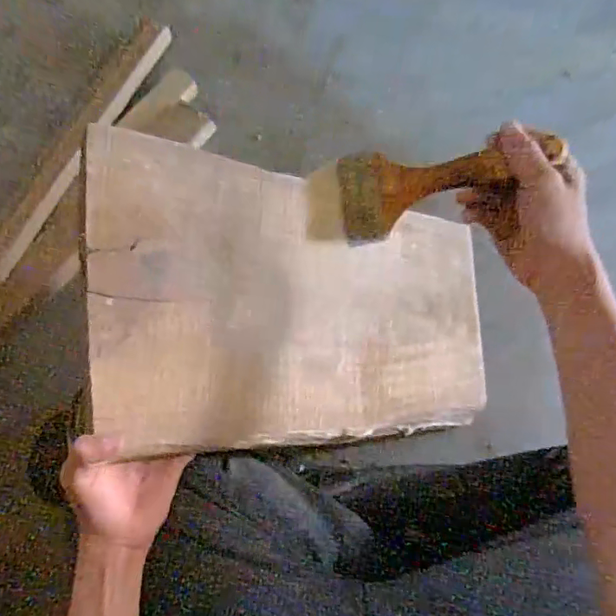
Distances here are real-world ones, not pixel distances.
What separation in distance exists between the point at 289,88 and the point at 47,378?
0.460 metres

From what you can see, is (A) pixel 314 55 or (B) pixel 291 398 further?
(A) pixel 314 55

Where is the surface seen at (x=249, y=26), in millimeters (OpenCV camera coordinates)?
(-79, -360, 710)

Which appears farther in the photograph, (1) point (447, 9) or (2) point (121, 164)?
(1) point (447, 9)

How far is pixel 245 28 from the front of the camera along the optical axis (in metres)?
0.707

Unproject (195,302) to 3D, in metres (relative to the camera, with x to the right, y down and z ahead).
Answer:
(-0.088, -0.003, 0.402)

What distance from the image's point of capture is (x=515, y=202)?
0.384 m

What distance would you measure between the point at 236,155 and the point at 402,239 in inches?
9.46

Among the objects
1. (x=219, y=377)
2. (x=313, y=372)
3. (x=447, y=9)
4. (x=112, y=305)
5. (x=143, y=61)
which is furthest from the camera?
(x=447, y=9)

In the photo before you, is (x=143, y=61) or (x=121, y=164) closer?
(x=121, y=164)

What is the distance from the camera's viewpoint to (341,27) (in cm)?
71.2

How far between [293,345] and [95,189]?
0.638 feet

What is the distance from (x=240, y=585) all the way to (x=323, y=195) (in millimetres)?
309

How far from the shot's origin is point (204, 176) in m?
0.432

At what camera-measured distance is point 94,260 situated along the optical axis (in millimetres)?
358

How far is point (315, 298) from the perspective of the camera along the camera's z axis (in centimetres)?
46.9

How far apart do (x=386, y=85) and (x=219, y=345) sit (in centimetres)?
44.9

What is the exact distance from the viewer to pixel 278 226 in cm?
45.9

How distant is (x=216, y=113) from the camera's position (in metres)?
0.667

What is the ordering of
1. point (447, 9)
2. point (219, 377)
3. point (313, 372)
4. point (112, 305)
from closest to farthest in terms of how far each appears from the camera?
point (112, 305) < point (219, 377) < point (313, 372) < point (447, 9)

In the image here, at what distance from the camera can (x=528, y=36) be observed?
0.709 m

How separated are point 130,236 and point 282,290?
0.439ft

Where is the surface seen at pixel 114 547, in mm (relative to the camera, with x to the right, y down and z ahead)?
(-130, 161, 332)
